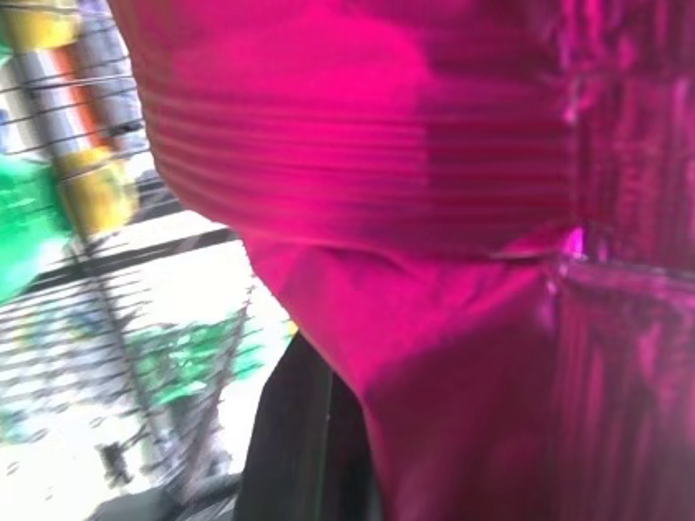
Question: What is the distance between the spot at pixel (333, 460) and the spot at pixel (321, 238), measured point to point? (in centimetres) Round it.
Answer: 2 cm

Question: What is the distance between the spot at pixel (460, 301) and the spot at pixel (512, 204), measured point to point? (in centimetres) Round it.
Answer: 1 cm

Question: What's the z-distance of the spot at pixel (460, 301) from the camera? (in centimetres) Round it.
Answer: 6 cm

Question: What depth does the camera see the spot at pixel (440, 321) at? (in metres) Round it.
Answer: 0.06 m

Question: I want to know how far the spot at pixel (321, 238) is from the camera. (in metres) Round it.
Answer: 0.07 m

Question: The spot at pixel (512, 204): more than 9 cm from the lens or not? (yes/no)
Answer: no

